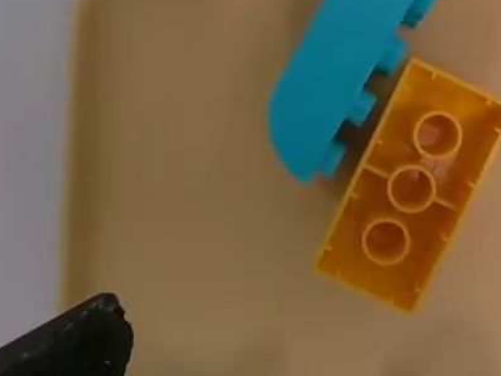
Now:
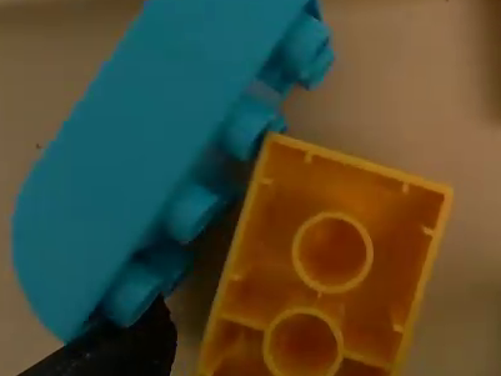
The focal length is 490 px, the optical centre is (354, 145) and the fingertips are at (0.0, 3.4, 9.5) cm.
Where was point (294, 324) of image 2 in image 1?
[407, 176]
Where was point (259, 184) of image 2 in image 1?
[401, 88]
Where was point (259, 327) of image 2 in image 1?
[386, 176]
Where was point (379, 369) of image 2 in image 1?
[453, 210]
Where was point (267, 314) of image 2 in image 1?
[392, 168]
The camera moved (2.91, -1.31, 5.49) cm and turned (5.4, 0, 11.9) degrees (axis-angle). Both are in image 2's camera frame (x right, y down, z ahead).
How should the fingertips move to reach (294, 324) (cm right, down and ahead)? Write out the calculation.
Same point in image 1: (407, 176)
Lens distortion: small
With the camera's turn undone = (407, 176) rotated by (-5.4, 0, -11.9) degrees = (418, 211)
Shift in x = 418 - 294 = 124 px
Pixels from centre = 418 - 354 = 64 px
Depth = (focal length * move right - pixels from centre * move ahead) / shift = (490 * 2.91 - 64 * 5.49) / 124 = (1425.9 - 351.36) / 124 = 1074.54 / 124 = 8.7 cm
Right of the camera = (x - centre x) * depth / focal length = (294 - 354) * 8.7 / 490 = -1.1 cm
Down from the camera = (y - centre y) * depth / focal length = (324 - 145) * 8.7 / 490 = 3.2 cm
Offset = (right, down, depth) - fingertips = (-1.1, 3.2, 8.7) - (0.0, 3.4, 9.5) = (-1.1, -0.2, -0.8) cm
Between the fingers? yes
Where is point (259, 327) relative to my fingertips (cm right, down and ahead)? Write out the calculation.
Same point in image 1: (386, 176)
Lens distortion: small
With the camera's turn undone = (386, 176) rotated by (-5.4, 0, -11.9) degrees = (397, 215)
Shift in x = 397 - 259 = 138 px
Pixels from centre = 397 - 354 = 43 px
Depth = (focal length * move right - pixels from centre * move ahead) / shift = (490 * 2.91 - 43 * 5.49) / 138 = (1425.9 - 236.07) / 138 = 1189.83 / 138 = 8.6 cm
Right of the camera = (x - centre x) * depth / focal length = (259 - 354) * 8.6 / 490 = -1.7 cm
Down from the camera = (y - centre y) * depth / focal length = (327 - 145) * 8.6 / 490 = 3.2 cm
Offset = (right, down, depth) - fingertips = (-1.7, 3.2, 8.6) - (0.0, 3.4, 9.5) = (-1.7, -0.2, -0.9) cm
Between the fingers? yes
